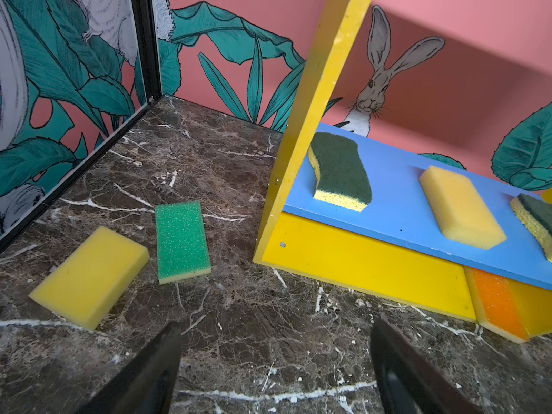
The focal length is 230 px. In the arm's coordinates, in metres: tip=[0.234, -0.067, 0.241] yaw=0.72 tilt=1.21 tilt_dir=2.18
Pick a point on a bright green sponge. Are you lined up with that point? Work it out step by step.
Bright green sponge: pixel (181, 242)
Spot straight below the gripper: (215, 393)
Error right in the picture ≈ -0.076 m
Error up in the picture ≈ 0.162 m
Picture right, in the arm's axes = (cos(yaw), sin(yaw)) = (cos(0.72), sin(0.72)) = (0.752, 0.659)
Picture up, in the arm's axes = (-sin(yaw), cos(yaw)) = (-0.659, 0.752)
Move = error right · picture right + error up · picture up = -0.076 · (0.752, 0.659) + 0.162 · (-0.659, 0.752) = (-0.164, 0.072) m
New position = tip + move = (0.234, -0.067) + (-0.164, 0.072) = (0.070, 0.005) m
Length of the move = √((-0.164)² + 0.072²) = 0.179 m
Lined up (within 0.02 m)? 0.179 ≥ 0.02, so no
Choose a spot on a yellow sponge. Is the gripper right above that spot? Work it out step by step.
Yellow sponge: pixel (91, 274)
Spot straight below the gripper: (215, 393)
Error right in the picture ≈ -0.164 m
Error up in the picture ≈ 0.103 m
Picture right, in the arm's axes = (cos(yaw), sin(yaw)) = (cos(0.72), sin(0.72)) = (0.752, 0.659)
Picture up, in the arm's axes = (-sin(yaw), cos(yaw)) = (-0.659, 0.752)
Move = error right · picture right + error up · picture up = -0.164 · (0.752, 0.659) + 0.103 · (-0.659, 0.752) = (-0.191, -0.031) m
New position = tip + move = (0.234, -0.067) + (-0.191, -0.031) = (0.043, -0.098) m
Length of the move = √((-0.191)² + (-0.031)²) = 0.193 m
Lined up (within 0.02 m)? 0.193 ≥ 0.02, so no
